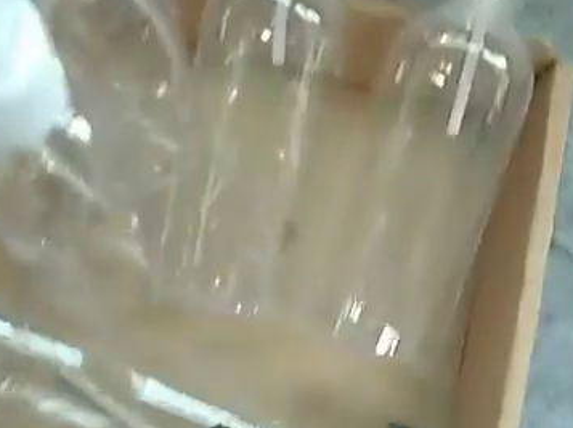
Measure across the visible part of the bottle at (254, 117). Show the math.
Actual size ~ 4.1 cm
Edges: (193, 107), (313, 128)
Size in the image = sqrt((313 - 193)**2 + (128 - 107)**2) = 122 px
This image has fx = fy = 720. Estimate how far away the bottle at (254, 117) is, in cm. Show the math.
Distance from the camera = focal length * actual size / size in the image = 720 * 4.1 / 122 = 24.2 cm
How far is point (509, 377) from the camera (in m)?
0.189
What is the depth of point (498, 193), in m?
0.241
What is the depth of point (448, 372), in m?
0.229
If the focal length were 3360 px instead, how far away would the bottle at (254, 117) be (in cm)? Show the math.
Distance from the camera = focal length * actual size / size in the image = 3360 * 4.1 / 122 = 112.9 cm
